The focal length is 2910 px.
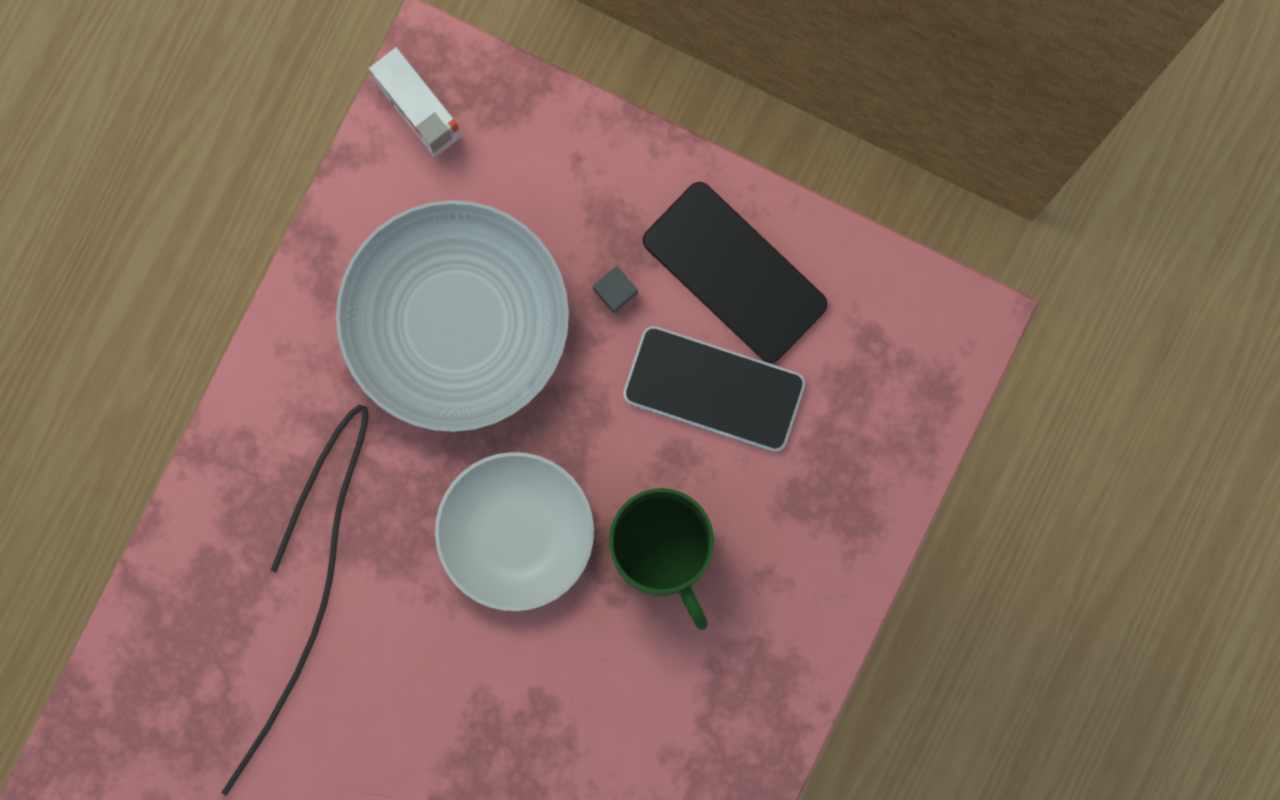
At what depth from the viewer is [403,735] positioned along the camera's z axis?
2.404 metres

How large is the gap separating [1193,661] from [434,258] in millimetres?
1218

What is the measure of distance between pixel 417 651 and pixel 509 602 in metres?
0.090

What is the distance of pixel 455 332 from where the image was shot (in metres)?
2.431

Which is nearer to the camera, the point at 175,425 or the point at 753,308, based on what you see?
the point at 753,308

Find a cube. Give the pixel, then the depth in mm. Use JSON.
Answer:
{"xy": [615, 289], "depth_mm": 2411}

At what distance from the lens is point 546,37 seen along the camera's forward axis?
131.05 inches

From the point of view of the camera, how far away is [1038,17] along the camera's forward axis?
249.6 cm

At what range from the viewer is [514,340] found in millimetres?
2429

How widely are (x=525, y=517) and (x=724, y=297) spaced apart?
24.7 centimetres

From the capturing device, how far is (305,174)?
3.314 meters

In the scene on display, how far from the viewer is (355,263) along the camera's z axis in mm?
2396

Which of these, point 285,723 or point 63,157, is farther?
point 63,157

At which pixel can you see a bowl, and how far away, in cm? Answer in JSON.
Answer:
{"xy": [514, 531], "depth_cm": 241.5}

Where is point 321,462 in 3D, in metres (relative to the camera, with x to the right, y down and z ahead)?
(-0.265, 0.052, 2.420)

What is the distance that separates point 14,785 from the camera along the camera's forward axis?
94.52 inches

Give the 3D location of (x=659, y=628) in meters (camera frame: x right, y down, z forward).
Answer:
(0.016, 0.189, 2.412)

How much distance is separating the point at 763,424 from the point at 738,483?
53 millimetres

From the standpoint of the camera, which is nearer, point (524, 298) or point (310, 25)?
point (524, 298)
